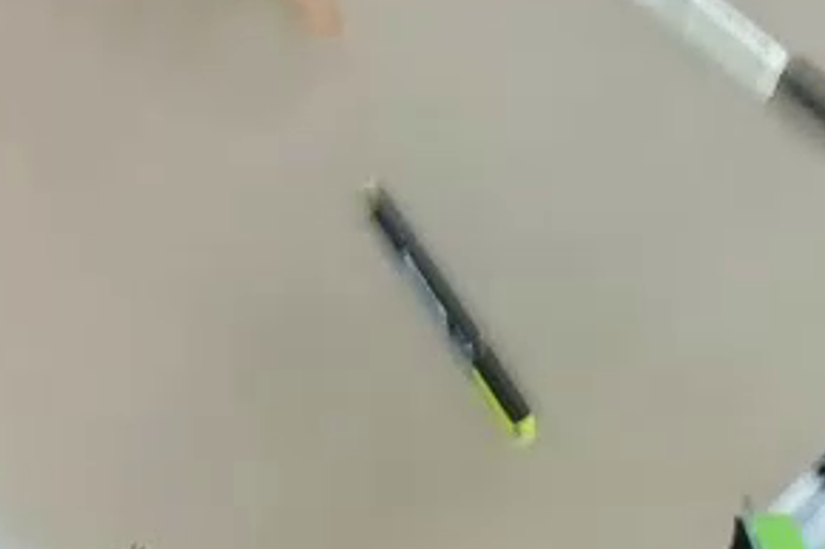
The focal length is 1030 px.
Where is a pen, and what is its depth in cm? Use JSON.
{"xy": [422, 274], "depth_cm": 45.3}
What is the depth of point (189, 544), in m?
0.48
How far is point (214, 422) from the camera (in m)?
0.47
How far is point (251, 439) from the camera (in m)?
0.47
